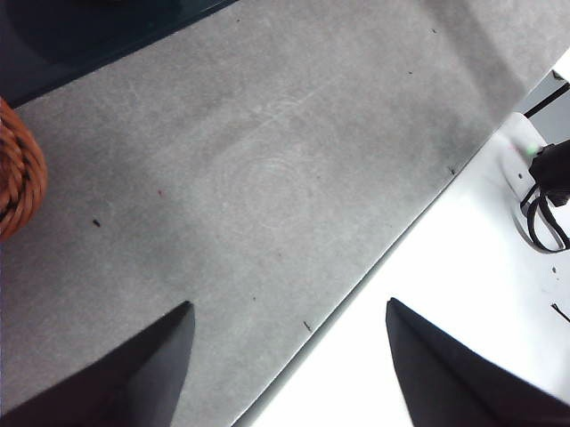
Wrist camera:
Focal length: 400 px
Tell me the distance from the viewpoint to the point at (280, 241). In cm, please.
Approx. 30.1 cm.
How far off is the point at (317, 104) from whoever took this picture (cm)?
Approx. 34.8 cm.
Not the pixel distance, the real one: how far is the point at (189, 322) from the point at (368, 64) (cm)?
Approx. 33.8 cm.
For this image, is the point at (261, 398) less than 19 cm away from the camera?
No.
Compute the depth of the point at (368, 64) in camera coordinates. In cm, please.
Approx. 38.7 cm.
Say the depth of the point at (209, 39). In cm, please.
Approx. 31.7 cm.
